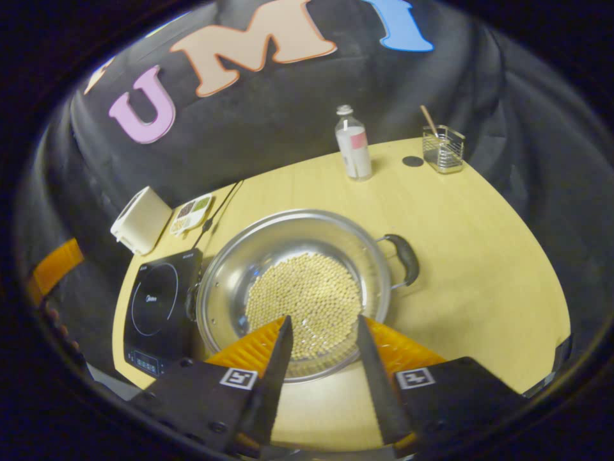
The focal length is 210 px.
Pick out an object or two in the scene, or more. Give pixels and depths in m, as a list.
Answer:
- wooden table (479, 269): 0.225 m
- pot (294, 288): 0.325 m
- cooktop (162, 300): 0.333 m

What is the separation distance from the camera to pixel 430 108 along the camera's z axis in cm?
42.8

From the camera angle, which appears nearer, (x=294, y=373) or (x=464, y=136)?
(x=294, y=373)

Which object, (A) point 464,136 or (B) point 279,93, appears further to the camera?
(B) point 279,93

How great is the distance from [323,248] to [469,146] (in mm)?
658

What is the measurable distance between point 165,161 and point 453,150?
85.5cm

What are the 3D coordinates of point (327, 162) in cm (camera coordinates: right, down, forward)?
(5.5, -22.6, 56.7)

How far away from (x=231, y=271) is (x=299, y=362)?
20.1 cm

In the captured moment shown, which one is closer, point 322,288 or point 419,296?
point 419,296

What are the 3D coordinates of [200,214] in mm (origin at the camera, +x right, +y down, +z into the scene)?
(-330, -56, 573)

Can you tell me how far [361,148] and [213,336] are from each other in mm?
471

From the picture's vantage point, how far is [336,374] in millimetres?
212

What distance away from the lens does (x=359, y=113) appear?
479 millimetres

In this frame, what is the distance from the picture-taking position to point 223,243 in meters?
0.47

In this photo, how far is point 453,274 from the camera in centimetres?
24.0

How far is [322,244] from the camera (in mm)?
339

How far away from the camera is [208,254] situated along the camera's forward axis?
1.521 ft

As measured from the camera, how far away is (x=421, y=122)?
1.567 feet
